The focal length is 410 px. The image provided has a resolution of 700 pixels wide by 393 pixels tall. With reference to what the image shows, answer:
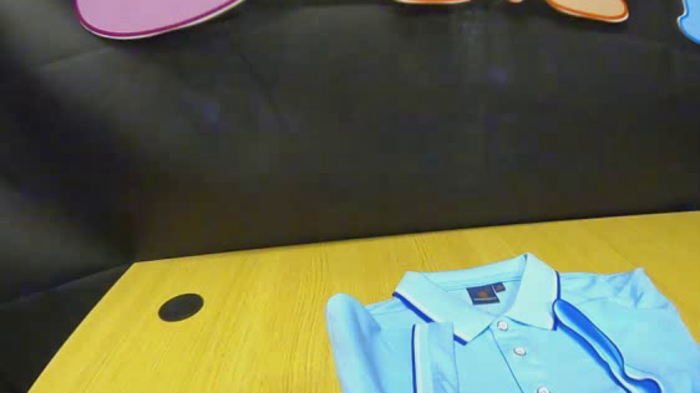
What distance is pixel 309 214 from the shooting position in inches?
19.30

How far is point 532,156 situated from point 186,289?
457 mm

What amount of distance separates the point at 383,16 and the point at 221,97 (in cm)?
20.2

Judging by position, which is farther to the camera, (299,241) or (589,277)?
(299,241)

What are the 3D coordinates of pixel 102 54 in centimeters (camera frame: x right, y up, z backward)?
(-30.0, 21.6, -39.3)

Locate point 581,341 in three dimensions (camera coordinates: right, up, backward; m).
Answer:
(0.190, -0.127, -0.265)

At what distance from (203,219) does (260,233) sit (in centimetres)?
7.8

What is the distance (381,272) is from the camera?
433mm

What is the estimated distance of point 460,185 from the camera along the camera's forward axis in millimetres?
479

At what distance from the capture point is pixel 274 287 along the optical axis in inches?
16.61

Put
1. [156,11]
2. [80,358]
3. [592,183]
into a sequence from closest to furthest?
[80,358] → [156,11] → [592,183]

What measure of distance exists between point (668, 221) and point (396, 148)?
0.438 meters

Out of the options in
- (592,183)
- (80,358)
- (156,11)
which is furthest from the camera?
(592,183)

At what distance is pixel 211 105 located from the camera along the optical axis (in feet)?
1.406

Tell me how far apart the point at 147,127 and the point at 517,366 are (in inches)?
18.80

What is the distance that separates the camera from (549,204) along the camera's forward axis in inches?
19.31

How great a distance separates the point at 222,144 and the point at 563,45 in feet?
1.381

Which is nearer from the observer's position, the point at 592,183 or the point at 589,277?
the point at 589,277

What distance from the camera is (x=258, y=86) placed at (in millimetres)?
424

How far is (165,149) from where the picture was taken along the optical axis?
44.5 cm

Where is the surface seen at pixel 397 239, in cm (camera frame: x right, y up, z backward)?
(6.2, -6.2, -50.8)

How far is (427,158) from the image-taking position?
18.19 inches

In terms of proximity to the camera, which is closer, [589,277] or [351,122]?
[589,277]
